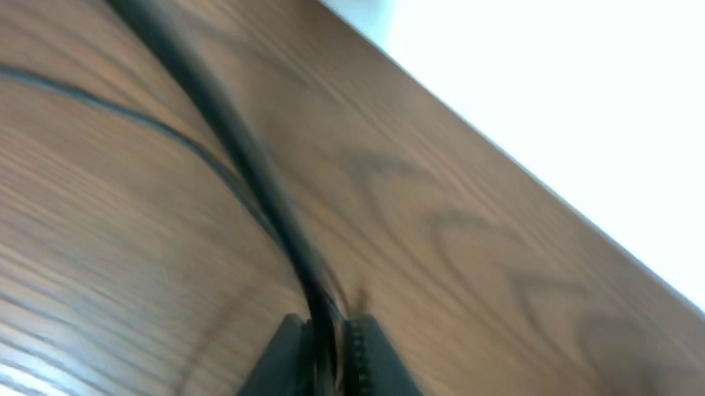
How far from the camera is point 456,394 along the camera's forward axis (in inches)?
14.83

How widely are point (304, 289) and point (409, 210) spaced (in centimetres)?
11.2

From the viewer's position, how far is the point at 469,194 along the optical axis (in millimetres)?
392

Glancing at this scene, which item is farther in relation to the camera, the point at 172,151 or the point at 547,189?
the point at 547,189

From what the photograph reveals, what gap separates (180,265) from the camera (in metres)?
0.287

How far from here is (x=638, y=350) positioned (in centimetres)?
47.8

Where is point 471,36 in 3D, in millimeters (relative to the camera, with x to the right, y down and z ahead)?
(84, -115, 303)

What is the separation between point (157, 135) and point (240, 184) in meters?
0.065

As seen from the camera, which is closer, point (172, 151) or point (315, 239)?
point (172, 151)

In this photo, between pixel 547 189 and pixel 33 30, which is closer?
pixel 33 30

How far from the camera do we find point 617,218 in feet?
1.382

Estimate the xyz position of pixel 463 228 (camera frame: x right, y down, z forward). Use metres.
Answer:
(0.098, 0.027, 0.388)

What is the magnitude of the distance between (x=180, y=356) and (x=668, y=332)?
52.3cm

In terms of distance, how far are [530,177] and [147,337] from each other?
1.181ft

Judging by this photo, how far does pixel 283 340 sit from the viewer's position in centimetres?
8.0

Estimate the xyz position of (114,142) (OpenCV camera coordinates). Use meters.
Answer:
(-0.158, -0.037, 0.273)

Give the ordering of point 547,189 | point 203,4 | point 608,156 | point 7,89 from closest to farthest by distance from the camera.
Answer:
point 7,89, point 203,4, point 608,156, point 547,189

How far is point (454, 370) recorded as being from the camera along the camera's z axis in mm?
377

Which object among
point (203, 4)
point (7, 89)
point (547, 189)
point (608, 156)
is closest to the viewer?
point (7, 89)

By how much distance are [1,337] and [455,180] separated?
347 millimetres

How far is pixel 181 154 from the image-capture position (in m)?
0.290

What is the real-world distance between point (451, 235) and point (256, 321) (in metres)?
0.183

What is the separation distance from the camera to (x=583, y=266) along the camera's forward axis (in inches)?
17.68
